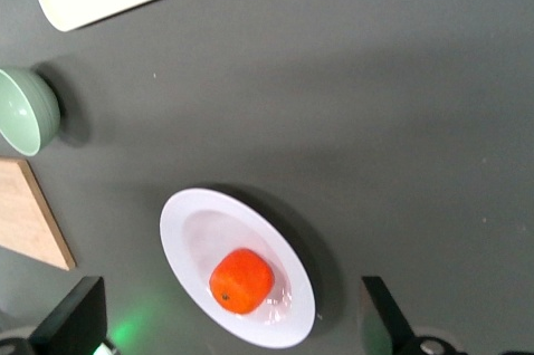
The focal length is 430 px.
Operator: For a 4.3 centimetres opening, is the orange narrow enough?
Robot: No.
Operator: distance camera the plate
Give it in centimeters.
Robot: ~52.8 centimetres.
Operator: Say how far the orange at (x=241, y=279) is from the plate at (x=184, y=224). Give it in centimeters.
Robot: ~10.2 centimetres.
